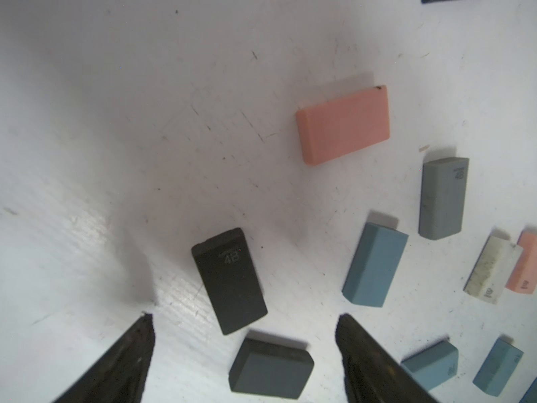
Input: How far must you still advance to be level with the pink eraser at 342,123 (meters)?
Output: Around 0.046 meters to go.
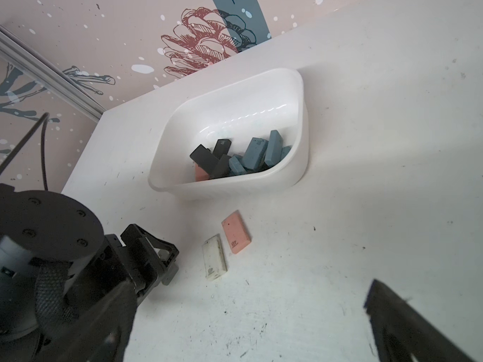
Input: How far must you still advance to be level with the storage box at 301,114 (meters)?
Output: Around 0.202 meters to go.
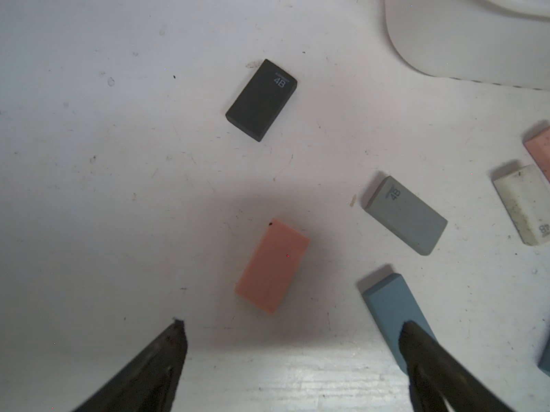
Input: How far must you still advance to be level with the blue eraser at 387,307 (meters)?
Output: Around 0.029 meters to go.
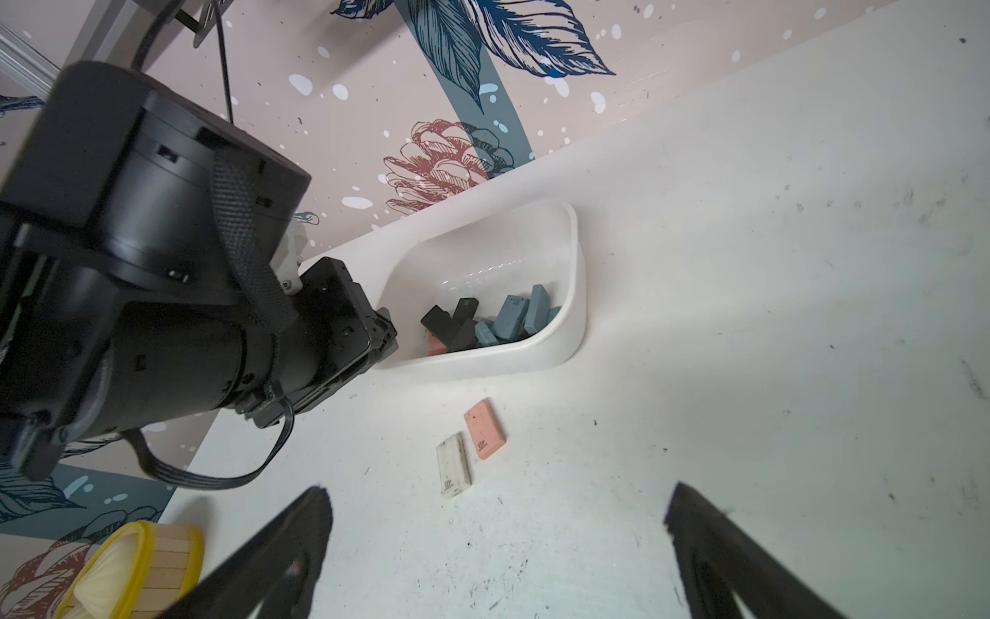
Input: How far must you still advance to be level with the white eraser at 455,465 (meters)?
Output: Around 0.154 meters to go.
